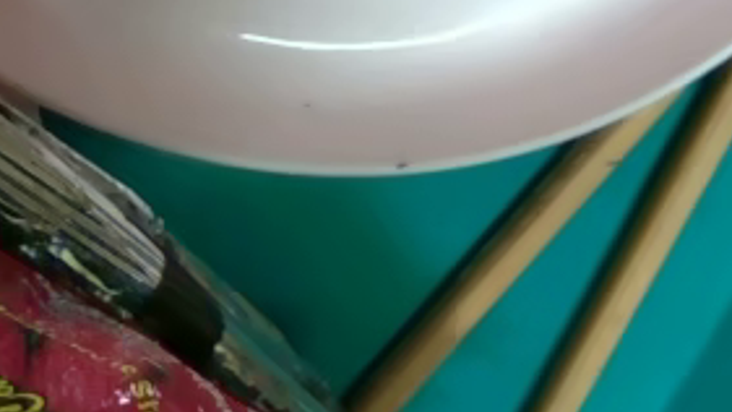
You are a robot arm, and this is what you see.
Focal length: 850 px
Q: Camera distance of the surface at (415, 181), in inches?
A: 5.6 inches
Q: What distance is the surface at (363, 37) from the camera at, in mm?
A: 130 millimeters
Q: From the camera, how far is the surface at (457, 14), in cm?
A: 13.2 centimeters
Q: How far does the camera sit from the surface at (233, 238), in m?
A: 0.138 meters
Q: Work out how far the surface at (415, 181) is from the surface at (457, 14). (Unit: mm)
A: 28 millimeters
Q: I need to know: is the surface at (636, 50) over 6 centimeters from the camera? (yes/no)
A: Yes
